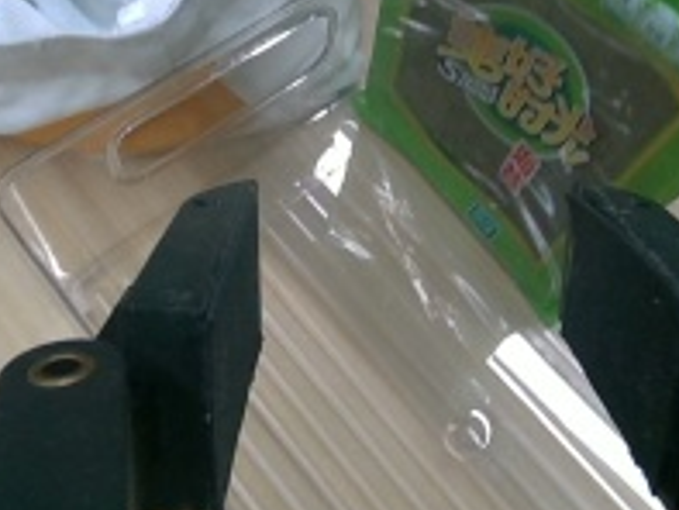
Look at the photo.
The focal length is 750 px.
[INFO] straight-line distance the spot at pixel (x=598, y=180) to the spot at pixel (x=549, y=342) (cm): 8.5
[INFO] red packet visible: false
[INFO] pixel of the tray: (x=380, y=349)
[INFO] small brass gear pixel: not in view
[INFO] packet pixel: (x=553, y=74)
